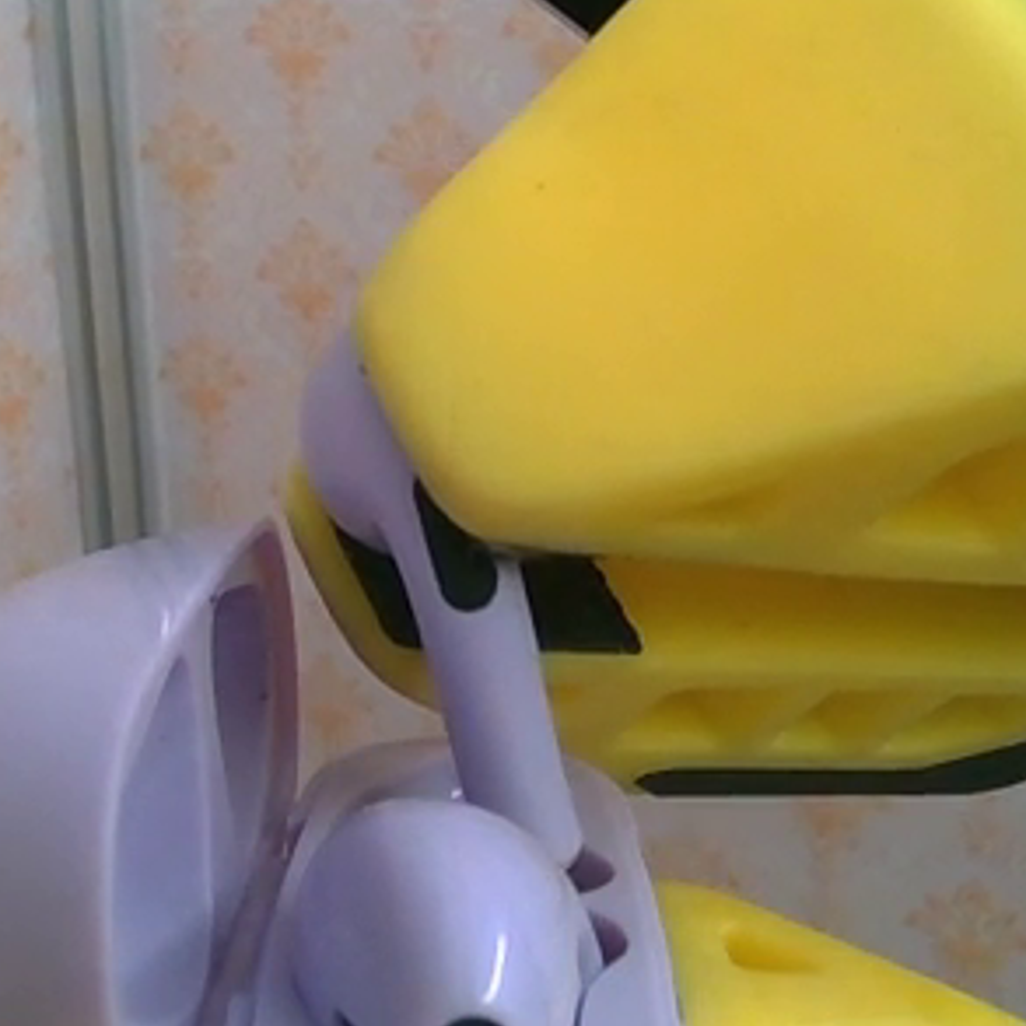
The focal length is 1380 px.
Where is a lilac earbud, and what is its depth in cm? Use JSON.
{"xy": [442, 943], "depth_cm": 5.4}
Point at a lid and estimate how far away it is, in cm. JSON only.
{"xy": [85, 751], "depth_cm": 5.3}
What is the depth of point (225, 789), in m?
0.070
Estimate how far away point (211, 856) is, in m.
0.066
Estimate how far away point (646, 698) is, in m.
0.089
